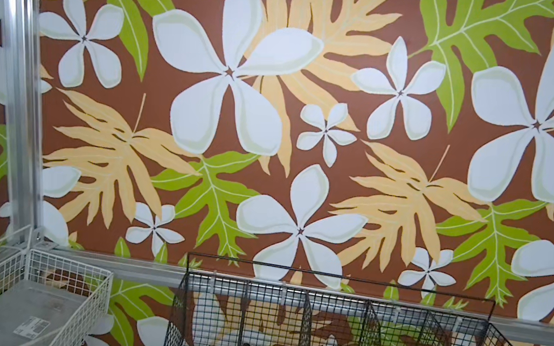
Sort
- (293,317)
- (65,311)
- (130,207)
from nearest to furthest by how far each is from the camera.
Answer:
(65,311)
(130,207)
(293,317)

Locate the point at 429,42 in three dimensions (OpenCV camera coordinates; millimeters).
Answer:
(235, -184, 591)

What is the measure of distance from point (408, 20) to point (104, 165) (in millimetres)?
537

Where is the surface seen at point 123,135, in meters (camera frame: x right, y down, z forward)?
(-0.257, -0.055, 0.610)

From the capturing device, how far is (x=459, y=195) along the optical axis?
2.077 ft

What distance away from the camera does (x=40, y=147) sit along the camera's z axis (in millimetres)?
609

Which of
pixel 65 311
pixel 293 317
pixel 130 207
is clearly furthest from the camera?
pixel 293 317

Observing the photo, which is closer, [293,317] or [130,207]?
[130,207]

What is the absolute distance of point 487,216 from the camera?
2.103 feet

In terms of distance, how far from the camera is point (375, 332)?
0.675 m

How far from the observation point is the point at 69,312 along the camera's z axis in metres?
0.539

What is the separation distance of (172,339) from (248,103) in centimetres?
37.8

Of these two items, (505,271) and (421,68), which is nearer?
(421,68)

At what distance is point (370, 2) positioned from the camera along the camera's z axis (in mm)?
581

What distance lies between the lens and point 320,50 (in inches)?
23.26

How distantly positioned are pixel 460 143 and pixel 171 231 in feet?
1.692

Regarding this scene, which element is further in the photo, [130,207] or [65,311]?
[130,207]

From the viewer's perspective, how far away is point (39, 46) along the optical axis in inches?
23.01

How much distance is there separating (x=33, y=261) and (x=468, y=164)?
76.1cm

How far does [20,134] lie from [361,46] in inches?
21.88

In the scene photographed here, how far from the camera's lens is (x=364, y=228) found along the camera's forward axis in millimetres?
642

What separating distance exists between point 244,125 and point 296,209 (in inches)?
6.33

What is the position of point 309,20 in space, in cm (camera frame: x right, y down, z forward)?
(4.9, -21.3, 58.4)
